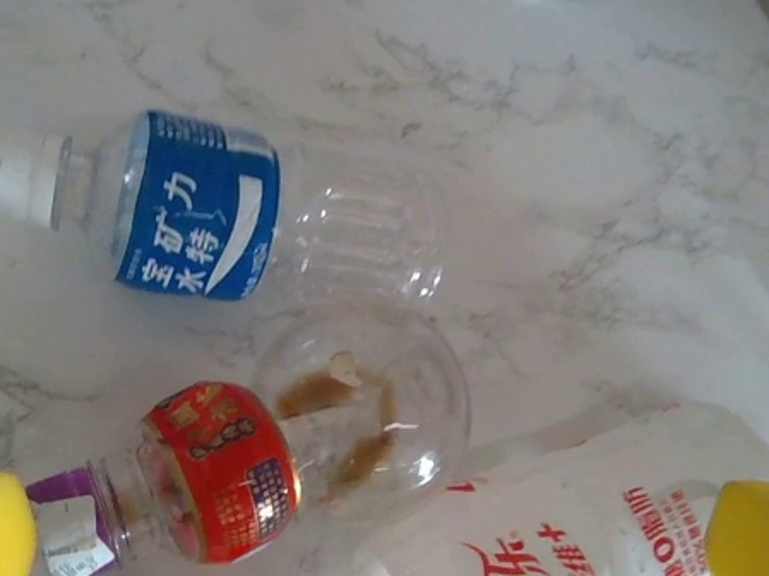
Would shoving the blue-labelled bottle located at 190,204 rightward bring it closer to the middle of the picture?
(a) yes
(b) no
(a)
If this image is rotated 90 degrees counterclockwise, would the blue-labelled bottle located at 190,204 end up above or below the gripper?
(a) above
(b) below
(b)
